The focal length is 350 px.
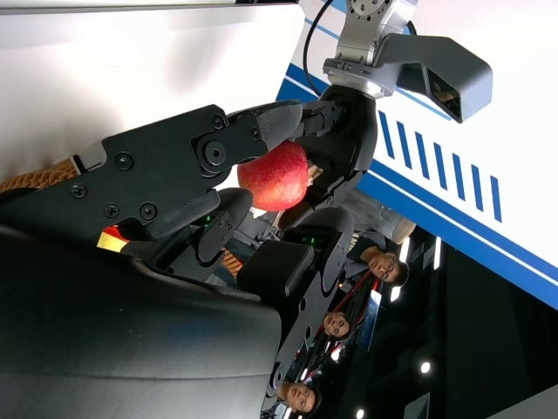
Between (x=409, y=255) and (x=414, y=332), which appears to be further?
(x=409, y=255)

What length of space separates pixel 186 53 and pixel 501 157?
960 millimetres

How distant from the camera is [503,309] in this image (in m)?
3.17

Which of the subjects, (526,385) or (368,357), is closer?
(526,385)

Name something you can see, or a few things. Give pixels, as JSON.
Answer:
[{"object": "apple", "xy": [275, 175]}]

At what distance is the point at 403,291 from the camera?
4686 mm

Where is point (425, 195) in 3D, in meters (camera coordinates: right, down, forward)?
(0.484, -0.057, 1.150)

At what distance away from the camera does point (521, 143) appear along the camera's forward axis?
3.068 ft

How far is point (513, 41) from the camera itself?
2.656 feet

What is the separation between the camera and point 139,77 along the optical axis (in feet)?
1.03

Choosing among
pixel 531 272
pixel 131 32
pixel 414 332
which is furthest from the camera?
pixel 414 332

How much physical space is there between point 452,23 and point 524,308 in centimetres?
306.3

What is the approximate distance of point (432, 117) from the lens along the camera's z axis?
100.9 cm

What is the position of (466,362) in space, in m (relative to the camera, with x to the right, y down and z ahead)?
(1.695, 1.384, 3.127)

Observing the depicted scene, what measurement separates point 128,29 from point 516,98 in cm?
96.2

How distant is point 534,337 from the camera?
108.41 inches

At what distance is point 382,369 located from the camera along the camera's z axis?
162.96 inches

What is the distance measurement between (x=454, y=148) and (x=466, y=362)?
2.87m
